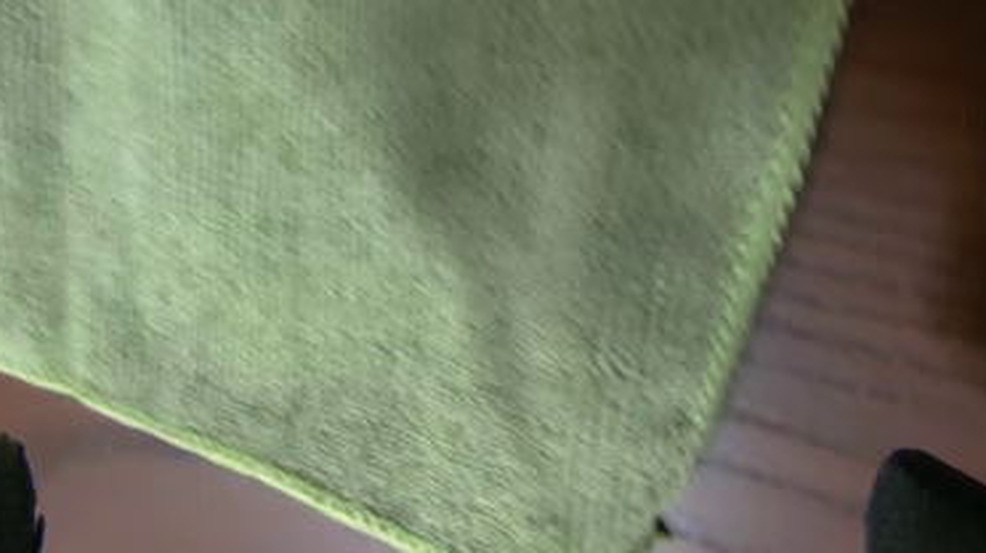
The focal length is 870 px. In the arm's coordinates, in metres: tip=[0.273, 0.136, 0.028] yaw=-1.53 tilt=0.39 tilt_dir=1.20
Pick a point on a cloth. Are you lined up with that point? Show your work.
Cloth: at (235, 57)
Going straight down, the gripper lands at: (545, 351)
Gap right in the picture ≈ -0.054 m
Gap up in the picture ≈ 0.042 m
Picture right, in the arm's axes = (cos(yaw), sin(yaw)) = (cos(-1.53), sin(-1.53)) = (0.041, -0.999)
Picture up, in the arm's axes = (-sin(yaw), cos(yaw)) = (0.999, 0.041)
Move = gap right × picture right + gap up × picture up = -0.054 × (0.041, -0.999) + 0.042 × (0.999, 0.041) = (0.040, 0.056) m
New position = tip + move = (0.273, 0.136) + (0.040, 0.056) = (0.313, 0.192) m
Distance to move = √(0.040² + 0.056²) = 0.069 m
Lined up (within 0.02 m)? 0.069 ≥ 0.02, so no
